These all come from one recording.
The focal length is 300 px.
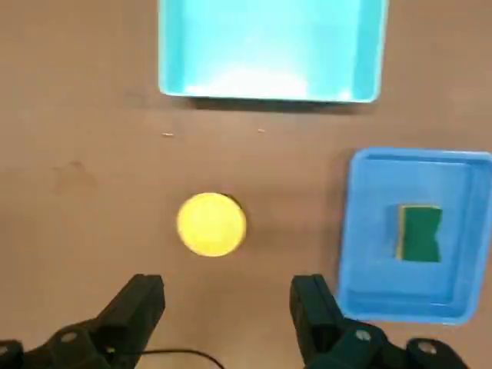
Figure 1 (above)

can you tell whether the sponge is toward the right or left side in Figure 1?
Right
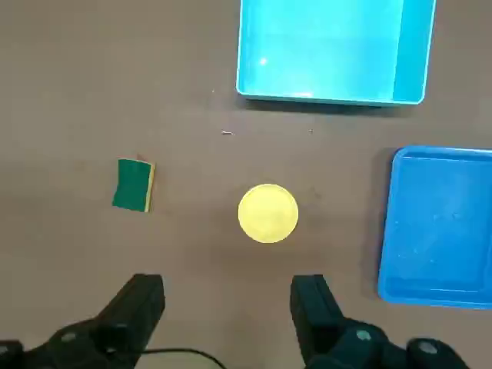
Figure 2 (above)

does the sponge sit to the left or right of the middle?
Left
